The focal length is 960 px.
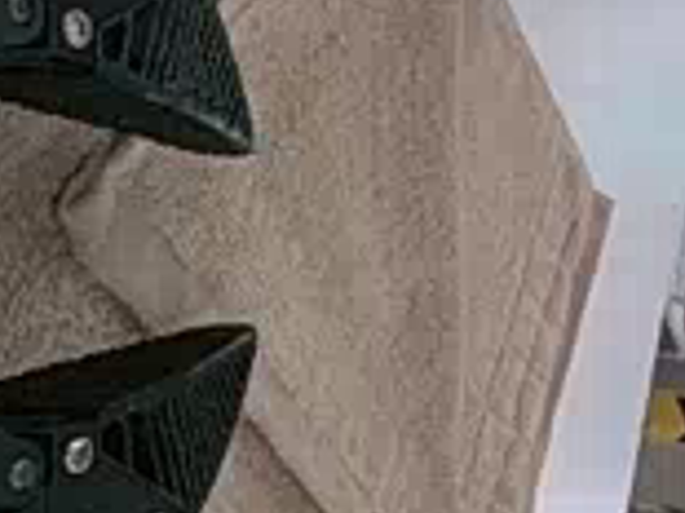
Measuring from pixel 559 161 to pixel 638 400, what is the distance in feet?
0.726

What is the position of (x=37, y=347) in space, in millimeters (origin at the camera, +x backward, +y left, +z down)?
(-213, 59, 18)

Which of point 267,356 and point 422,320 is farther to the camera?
point 422,320

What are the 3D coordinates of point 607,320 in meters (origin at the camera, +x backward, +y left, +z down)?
(-0.543, -0.153, 0.038)

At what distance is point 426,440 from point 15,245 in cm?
16.1

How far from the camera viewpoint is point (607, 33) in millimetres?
525

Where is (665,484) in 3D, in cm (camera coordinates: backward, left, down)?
(-259.4, -90.0, 64.7)

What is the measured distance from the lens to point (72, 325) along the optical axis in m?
0.220

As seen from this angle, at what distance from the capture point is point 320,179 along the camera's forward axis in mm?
277

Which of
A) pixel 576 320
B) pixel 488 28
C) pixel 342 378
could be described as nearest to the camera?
pixel 342 378

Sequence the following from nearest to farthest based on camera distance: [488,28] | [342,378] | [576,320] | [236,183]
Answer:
[236,183] < [342,378] < [488,28] < [576,320]

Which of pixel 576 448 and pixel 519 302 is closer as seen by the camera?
pixel 519 302

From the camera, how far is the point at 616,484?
22.41 inches

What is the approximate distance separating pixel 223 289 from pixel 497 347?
190mm

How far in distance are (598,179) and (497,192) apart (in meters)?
0.145

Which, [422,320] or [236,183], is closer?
[236,183]

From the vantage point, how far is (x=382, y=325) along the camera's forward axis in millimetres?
308

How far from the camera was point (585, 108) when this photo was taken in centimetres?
50.2

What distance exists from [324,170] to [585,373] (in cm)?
28.8

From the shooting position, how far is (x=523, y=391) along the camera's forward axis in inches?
16.86

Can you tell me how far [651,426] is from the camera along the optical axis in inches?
87.83

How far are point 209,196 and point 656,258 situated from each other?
0.448 meters

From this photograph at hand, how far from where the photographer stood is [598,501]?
54.5cm
